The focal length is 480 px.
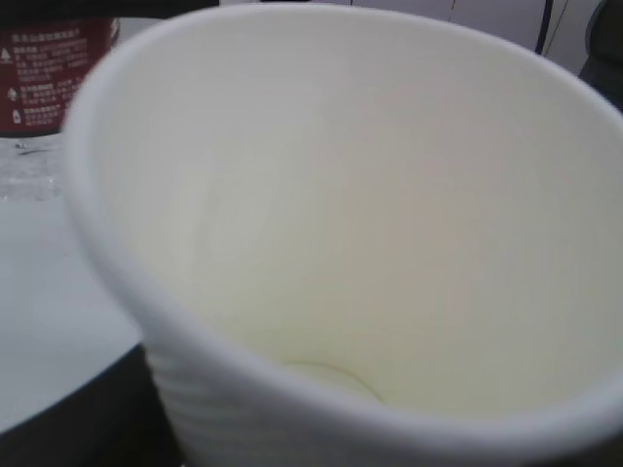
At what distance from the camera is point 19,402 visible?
216 millimetres

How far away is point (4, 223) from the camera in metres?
0.305

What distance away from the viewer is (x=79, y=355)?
0.779ft

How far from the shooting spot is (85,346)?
0.241 m

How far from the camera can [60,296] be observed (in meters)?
0.264

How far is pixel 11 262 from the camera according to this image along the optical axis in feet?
0.919

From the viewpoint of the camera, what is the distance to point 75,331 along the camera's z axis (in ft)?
0.813
